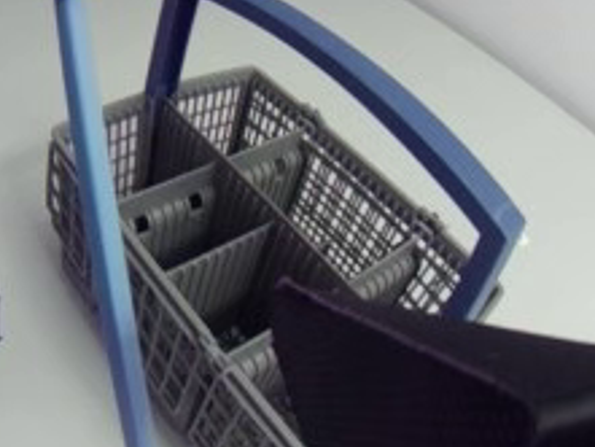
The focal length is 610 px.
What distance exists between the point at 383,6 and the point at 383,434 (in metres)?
0.779

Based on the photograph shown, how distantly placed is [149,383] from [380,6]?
2.023 feet

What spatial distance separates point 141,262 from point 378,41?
0.520 m

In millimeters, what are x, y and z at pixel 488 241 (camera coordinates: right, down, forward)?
(69, 8, 213)

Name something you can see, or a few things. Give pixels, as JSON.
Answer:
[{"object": "thin blue plastic rod", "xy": [109, 249]}]

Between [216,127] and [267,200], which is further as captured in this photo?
[216,127]

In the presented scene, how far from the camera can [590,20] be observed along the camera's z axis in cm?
65.2

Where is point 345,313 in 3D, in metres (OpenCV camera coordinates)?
(0.008, 0.013, 0.091)

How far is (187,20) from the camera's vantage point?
1.019ft

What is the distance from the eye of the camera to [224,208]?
0.350 meters

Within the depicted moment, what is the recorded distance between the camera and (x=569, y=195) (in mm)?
597

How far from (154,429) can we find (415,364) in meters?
0.299

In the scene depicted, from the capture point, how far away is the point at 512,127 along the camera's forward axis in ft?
2.144

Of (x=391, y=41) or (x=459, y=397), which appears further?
(x=391, y=41)

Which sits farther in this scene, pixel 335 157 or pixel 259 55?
pixel 259 55

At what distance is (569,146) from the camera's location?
0.662 meters

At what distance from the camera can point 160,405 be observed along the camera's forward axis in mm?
340

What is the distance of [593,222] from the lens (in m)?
0.577
